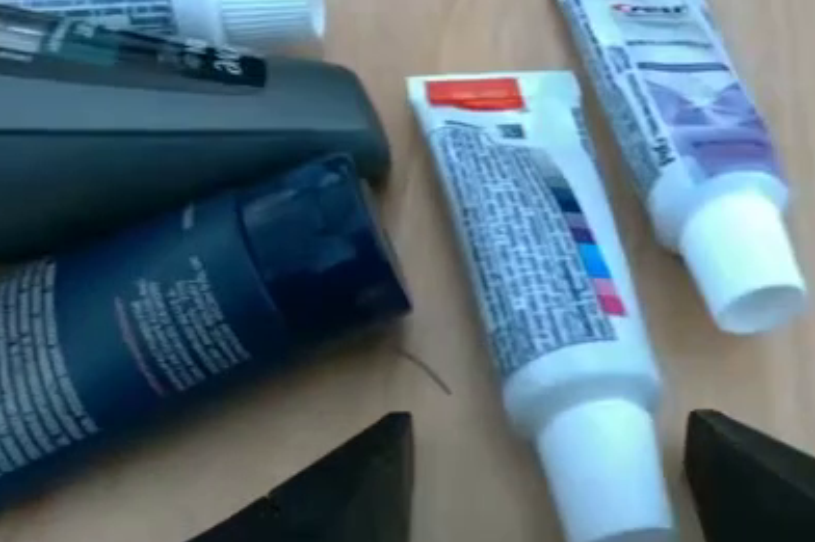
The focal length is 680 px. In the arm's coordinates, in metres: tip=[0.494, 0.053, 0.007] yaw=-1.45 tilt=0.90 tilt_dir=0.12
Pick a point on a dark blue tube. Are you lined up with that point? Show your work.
Dark blue tube: at (67, 370)
Where the gripper would land, going straight down: (551, 438)
Gap right in the picture: about -0.071 m
Gap up in the picture: about 0.003 m
Picture right, in the arm's axes = (cos(yaw), sin(yaw)) = (cos(-1.45), sin(-1.45)) = (0.121, -0.993)
Picture up, in the arm's axes = (-sin(yaw), cos(yaw)) = (0.993, 0.121)
Move = gap right * picture right + gap up * picture up = -0.071 * (0.121, -0.993) + 0.003 * (0.993, 0.121) = (-0.006, 0.071) m
Target = tip + move = (0.494, 0.053) + (-0.006, 0.071) = (0.488, 0.124) m
Distance to move = sqrt((-0.006)^2 + 0.071^2) = 0.071 m
Lined up (within 0.02 m)? 0.071 >= 0.02, so no
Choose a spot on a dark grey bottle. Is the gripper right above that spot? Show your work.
Dark grey bottle: at (67, 121)
Where the gripper would land, going straight down: (551, 438)
Gap right in the picture: about -0.072 m
Gap up in the picture: about 0.034 m
Picture right, in the arm's axes = (cos(yaw), sin(yaw)) = (cos(-1.45), sin(-1.45)) = (0.121, -0.993)
Picture up, in the arm's axes = (-sin(yaw), cos(yaw)) = (0.993, 0.121)
Move = gap right * picture right + gap up * picture up = -0.072 * (0.121, -0.993) + 0.034 * (0.993, 0.121) = (0.025, 0.076) m
Target = tip + move = (0.494, 0.053) + (0.025, 0.076) = (0.519, 0.129) m
Distance to move = sqrt(0.025^2 + 0.076^2) = 0.080 m
Lined up (within 0.02 m)? 0.080 >= 0.02, so no
